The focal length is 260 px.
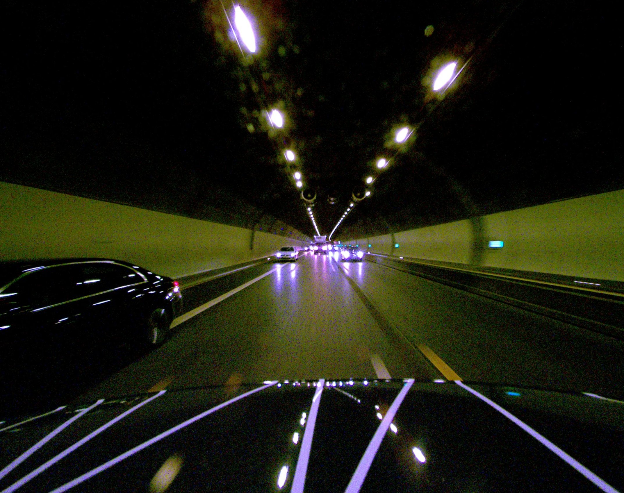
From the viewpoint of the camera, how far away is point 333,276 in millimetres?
13421

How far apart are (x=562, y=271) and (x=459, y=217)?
827cm

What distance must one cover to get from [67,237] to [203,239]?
8.27 metres

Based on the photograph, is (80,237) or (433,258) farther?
(433,258)

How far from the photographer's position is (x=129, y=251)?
9.98 metres

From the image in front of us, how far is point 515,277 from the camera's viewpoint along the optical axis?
10.8 meters

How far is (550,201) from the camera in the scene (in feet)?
34.5

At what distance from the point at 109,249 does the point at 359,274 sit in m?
10.4

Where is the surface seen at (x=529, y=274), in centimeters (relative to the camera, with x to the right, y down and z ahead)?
(944, 121, 1106)

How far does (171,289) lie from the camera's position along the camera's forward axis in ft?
16.0

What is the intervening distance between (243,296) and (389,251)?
31640mm

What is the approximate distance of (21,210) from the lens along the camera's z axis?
21.2 ft

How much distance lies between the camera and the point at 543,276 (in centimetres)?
1046

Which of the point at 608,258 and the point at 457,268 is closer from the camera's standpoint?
the point at 608,258

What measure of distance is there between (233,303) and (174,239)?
681 cm

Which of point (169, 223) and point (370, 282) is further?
point (169, 223)

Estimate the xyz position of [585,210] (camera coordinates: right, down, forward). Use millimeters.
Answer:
(9968, -1324, 9233)

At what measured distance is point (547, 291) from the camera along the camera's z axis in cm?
780

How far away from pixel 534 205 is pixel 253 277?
1358 cm

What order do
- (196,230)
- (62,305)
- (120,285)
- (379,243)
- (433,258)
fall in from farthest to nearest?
1. (379,243)
2. (433,258)
3. (196,230)
4. (120,285)
5. (62,305)

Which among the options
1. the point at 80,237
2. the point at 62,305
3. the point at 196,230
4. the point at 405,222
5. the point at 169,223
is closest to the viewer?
the point at 62,305

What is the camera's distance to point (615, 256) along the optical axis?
8.39 metres

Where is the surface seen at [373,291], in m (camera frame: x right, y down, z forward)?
(2.14, 1.54, 9.07)
